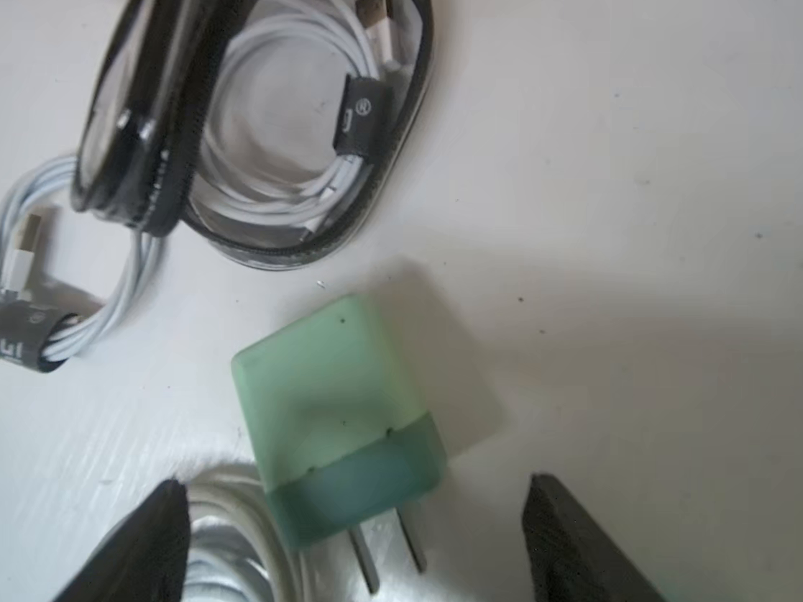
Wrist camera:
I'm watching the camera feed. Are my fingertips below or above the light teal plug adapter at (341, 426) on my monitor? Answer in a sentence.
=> The fingertips appear below the light teal plug adapter at (341, 426) in the photo.
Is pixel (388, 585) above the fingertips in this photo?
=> No.
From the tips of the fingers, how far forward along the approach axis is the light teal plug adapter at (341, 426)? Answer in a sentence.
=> Measured along the approach axis, the fingertips are short of the light teal plug adapter at (341, 426) by 19 mm.
